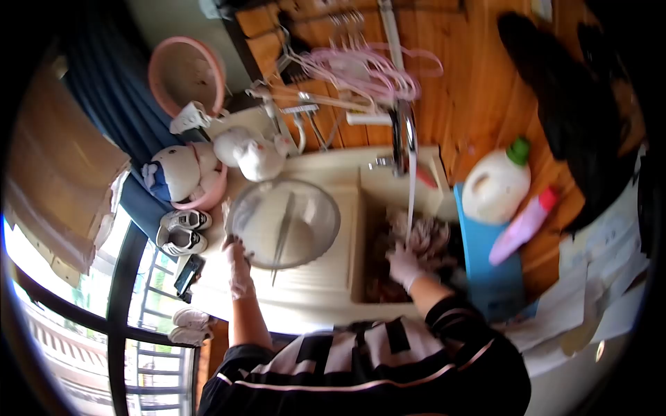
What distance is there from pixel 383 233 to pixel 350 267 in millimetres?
241

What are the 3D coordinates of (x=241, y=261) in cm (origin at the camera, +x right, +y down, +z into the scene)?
(-20.4, 13.4, 45.6)

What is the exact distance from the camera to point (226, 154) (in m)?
0.721

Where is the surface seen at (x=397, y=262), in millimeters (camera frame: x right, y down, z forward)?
(196, 167, 570)

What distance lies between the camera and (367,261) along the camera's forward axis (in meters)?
0.736

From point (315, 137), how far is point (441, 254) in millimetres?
607

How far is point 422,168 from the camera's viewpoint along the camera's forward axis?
74.3cm

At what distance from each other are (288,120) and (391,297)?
27.70 inches

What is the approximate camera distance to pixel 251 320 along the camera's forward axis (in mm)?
385

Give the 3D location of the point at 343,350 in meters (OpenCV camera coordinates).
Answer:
(0.019, 0.185, 0.222)

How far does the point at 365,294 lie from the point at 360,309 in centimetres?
21.8

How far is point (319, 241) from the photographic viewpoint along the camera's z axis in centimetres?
60.6

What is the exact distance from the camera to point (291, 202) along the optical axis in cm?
75.5

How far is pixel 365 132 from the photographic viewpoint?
2.370ft

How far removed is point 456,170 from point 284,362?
2.088 feet

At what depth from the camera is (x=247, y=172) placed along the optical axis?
71.3cm

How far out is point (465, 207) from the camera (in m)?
0.496

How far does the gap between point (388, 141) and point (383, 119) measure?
19.9 cm
